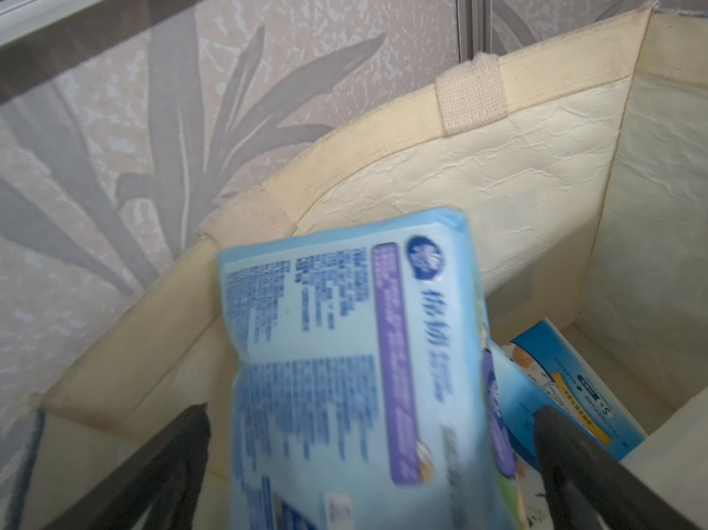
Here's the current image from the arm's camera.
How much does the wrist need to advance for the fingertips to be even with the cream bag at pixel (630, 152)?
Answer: 5.8 inches
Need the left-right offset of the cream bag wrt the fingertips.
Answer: Right 6.5 inches
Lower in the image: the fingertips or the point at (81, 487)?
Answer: The point at (81, 487)
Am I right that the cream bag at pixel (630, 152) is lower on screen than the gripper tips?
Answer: No
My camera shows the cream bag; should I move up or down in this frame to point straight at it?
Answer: Up
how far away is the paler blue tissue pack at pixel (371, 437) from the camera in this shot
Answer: 3.5 inches
